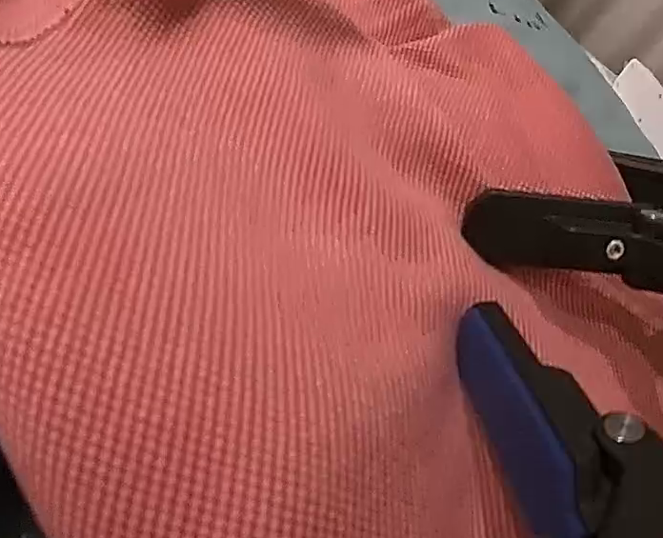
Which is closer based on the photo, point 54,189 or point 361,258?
point 54,189

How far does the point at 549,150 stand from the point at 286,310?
0.373 ft

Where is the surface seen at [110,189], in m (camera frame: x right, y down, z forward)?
(-0.034, -0.012, 0.085)

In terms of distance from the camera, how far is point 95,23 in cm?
10.2

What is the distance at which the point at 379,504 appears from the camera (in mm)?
86

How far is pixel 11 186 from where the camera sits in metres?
0.077

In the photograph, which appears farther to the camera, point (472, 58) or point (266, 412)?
point (472, 58)

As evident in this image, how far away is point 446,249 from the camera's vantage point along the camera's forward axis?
0.423 feet

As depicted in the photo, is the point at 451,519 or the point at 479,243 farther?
the point at 479,243

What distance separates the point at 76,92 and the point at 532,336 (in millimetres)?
110

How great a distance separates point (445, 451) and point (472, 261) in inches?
1.96

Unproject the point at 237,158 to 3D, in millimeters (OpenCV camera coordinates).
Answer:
(-17, -20, 104)

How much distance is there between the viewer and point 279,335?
9.0 cm

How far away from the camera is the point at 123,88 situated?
98mm

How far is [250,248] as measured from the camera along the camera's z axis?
3.76 inches

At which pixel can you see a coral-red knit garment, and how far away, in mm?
(215,244), 91 mm

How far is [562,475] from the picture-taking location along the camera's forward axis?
77 millimetres

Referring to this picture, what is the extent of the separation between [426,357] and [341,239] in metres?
0.028
